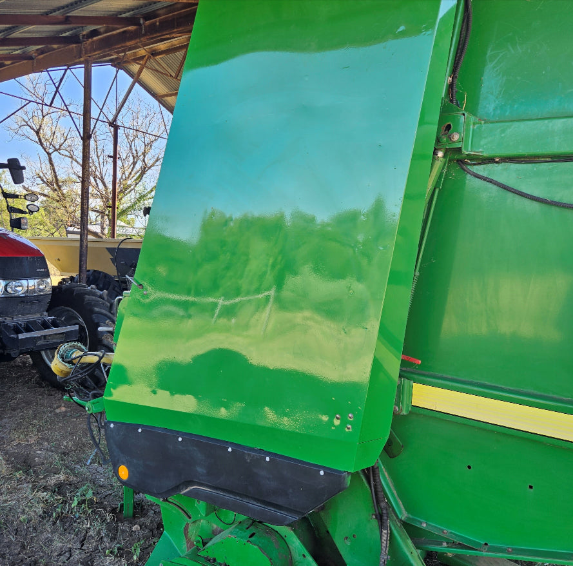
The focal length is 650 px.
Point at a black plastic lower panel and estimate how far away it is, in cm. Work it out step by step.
Position in the image: (220, 474)
Edge pixels: (107, 447), (343, 489)
Apparent size = √((343 - 107)² + (489 - 447)²) = 240 px
True size ≈ 111.5 cm
Depth = focal length × true size / apparent size = 650 × 111.5 / 240 = 302.0 cm
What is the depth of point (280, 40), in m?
3.04
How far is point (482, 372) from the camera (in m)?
2.99
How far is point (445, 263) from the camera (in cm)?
303.0
